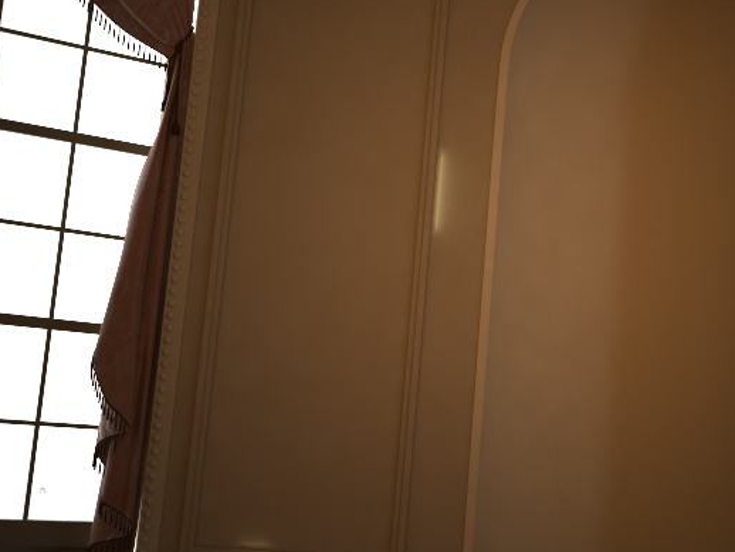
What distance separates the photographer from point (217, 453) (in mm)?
4080

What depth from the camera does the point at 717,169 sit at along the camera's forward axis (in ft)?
14.1

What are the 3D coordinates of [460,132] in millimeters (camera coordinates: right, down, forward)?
(309, -476, 4160)

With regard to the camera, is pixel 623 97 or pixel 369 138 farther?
pixel 623 97

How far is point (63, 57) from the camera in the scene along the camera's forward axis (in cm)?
430

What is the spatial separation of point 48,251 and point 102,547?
96cm

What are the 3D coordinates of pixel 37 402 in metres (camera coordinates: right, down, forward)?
(-1.05, 0.40, 4.19)

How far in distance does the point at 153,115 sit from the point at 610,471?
6.56ft

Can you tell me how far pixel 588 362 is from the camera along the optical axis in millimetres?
4363

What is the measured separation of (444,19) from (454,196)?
23.8 inches

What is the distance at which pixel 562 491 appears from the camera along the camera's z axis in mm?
4296

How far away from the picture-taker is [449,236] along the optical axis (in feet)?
13.5

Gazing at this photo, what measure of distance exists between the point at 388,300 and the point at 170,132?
89 centimetres

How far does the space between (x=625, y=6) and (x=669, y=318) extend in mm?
1125

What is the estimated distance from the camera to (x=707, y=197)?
4304 millimetres

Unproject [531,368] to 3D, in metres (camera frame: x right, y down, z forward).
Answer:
(0.56, 0.32, 4.28)

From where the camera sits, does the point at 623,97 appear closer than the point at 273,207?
No

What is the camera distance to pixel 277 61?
4.24m

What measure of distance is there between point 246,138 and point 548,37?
111 centimetres

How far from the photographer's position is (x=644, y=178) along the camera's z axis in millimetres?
4428
